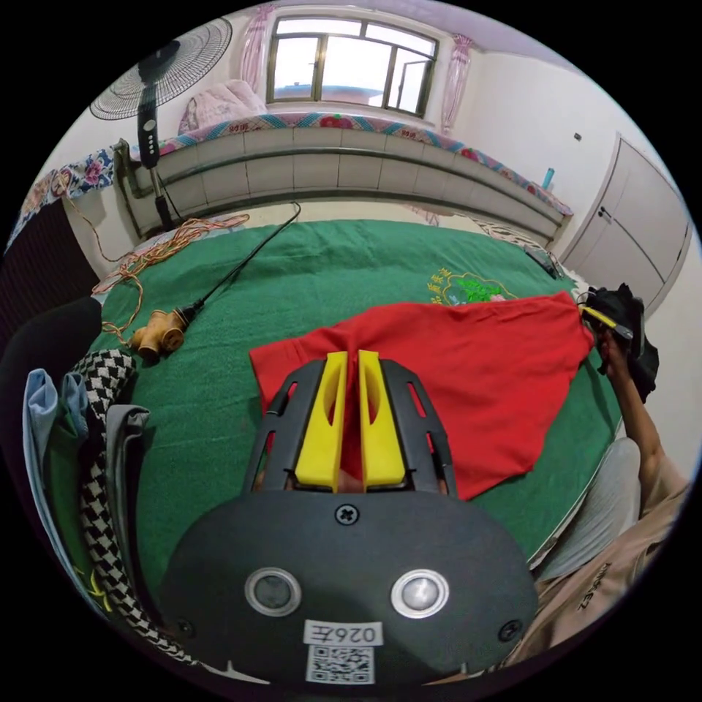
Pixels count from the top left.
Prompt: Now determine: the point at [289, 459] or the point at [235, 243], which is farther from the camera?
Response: The point at [235, 243].

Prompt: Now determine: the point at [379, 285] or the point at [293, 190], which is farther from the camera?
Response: The point at [293, 190].

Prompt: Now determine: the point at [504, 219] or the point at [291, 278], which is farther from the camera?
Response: The point at [504, 219].

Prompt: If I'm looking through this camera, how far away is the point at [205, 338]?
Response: 10.4 inches.

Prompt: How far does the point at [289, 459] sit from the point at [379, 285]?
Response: 13.4 inches.

